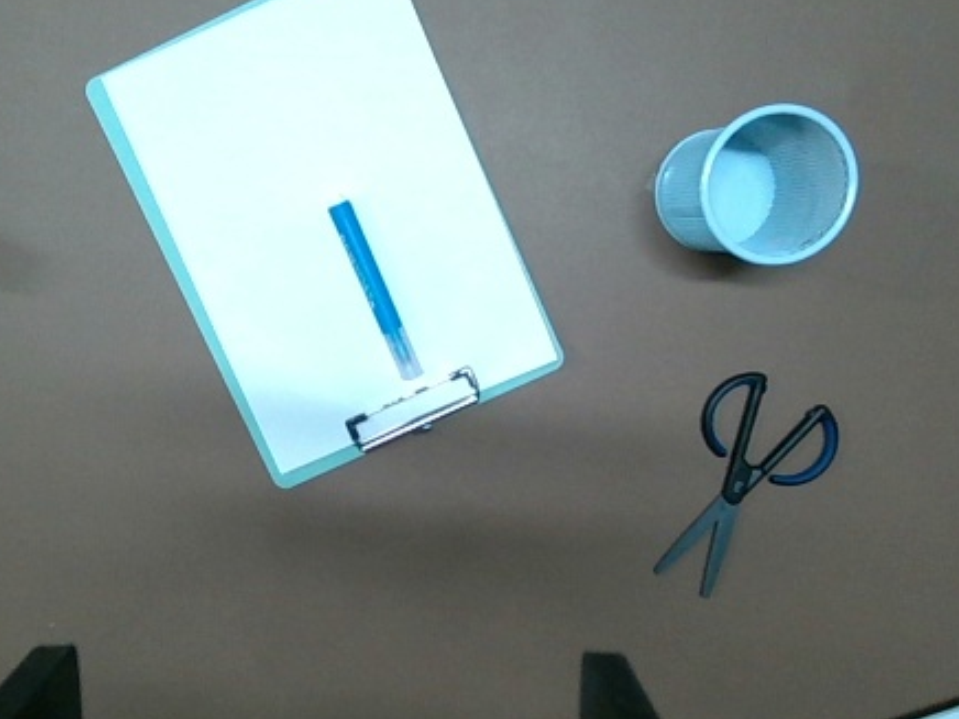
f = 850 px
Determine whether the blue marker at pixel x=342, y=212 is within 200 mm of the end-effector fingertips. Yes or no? No
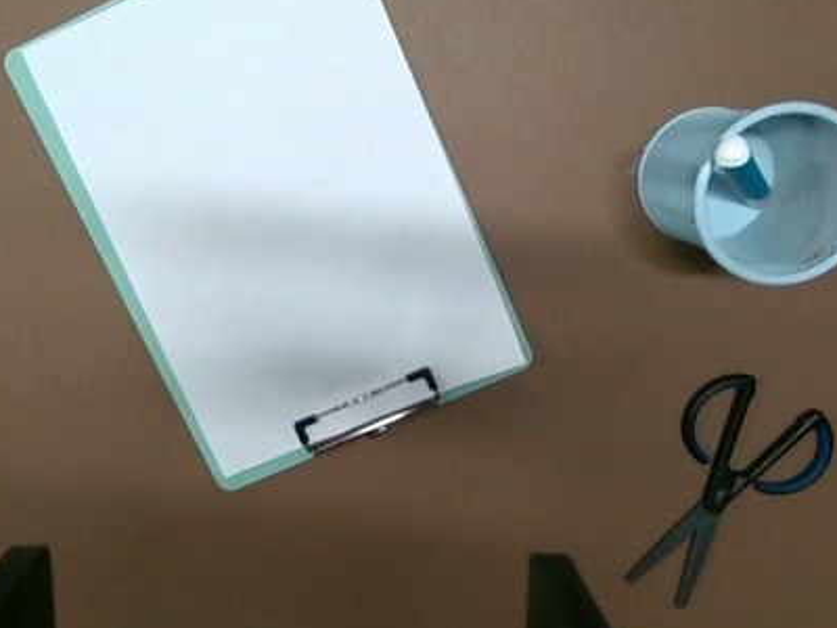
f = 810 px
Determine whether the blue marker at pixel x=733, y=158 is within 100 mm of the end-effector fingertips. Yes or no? No
